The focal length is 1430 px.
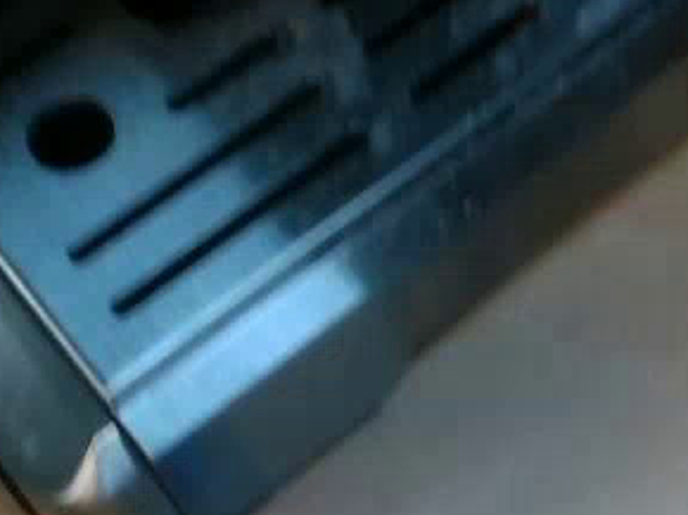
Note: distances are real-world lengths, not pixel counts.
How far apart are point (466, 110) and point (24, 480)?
0.121 meters

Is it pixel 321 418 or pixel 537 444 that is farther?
pixel 537 444

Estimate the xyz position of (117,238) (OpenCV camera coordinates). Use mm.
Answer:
(-47, -4, 300)

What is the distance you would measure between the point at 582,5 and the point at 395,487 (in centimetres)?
11.7

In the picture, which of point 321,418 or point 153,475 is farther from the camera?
point 321,418

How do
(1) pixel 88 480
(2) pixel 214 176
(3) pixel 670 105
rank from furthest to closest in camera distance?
(3) pixel 670 105, (2) pixel 214 176, (1) pixel 88 480

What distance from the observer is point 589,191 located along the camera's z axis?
13.11 inches

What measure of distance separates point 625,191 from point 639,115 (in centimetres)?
4.3

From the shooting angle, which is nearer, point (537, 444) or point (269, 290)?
point (269, 290)

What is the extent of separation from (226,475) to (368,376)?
0.039 m

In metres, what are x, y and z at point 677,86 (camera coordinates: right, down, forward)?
(0.075, -0.038, 0.328)

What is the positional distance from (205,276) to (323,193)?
3.1 cm

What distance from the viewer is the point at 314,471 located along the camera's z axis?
33.7cm

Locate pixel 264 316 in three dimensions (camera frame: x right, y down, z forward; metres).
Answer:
(-0.016, 0.012, 0.294)

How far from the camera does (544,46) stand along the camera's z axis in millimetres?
317

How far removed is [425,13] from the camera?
12.68 inches

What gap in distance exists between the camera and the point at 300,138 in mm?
309

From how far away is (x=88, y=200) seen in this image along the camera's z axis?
30.4 cm

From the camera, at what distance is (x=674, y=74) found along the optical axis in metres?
0.324

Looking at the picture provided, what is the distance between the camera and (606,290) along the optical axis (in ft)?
1.159

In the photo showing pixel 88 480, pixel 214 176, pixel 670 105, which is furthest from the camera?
pixel 670 105

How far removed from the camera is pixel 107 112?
0.314m
